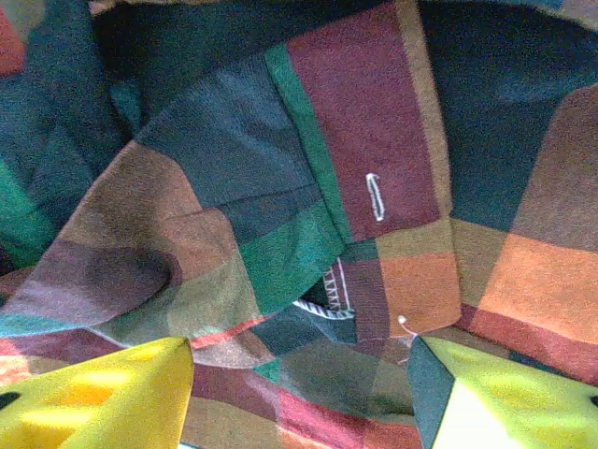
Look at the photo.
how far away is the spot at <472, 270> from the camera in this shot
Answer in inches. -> I'd estimate 5.9 in.
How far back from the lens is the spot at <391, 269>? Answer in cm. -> 15.6 cm.
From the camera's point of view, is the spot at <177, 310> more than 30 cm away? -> no
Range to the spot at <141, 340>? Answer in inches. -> I'd say 7.3 in.
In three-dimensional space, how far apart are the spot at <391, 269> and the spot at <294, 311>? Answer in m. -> It comes to 0.049 m.
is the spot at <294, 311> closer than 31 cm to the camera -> yes
